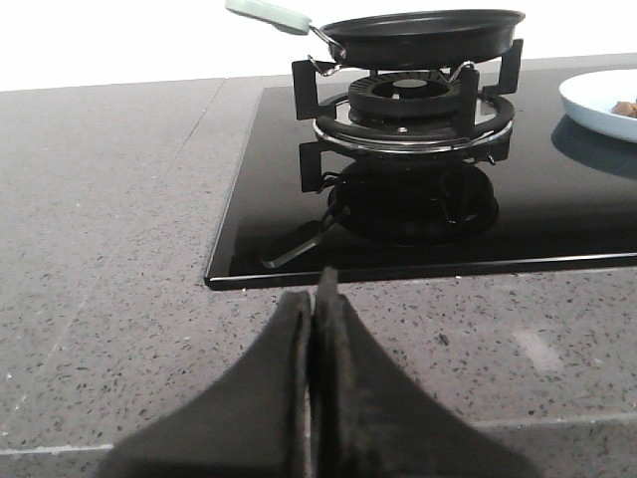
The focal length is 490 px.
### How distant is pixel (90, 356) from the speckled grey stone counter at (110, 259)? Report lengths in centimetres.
Approximately 8.1cm.

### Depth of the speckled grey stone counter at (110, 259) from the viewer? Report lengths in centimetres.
Approximately 27.7cm.

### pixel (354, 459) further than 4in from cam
No.

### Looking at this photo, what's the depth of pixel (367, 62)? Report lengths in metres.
Approximately 0.366m.

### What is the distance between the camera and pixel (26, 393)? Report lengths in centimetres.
Approximately 19.1cm.

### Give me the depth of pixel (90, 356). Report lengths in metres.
Approximately 0.208m.

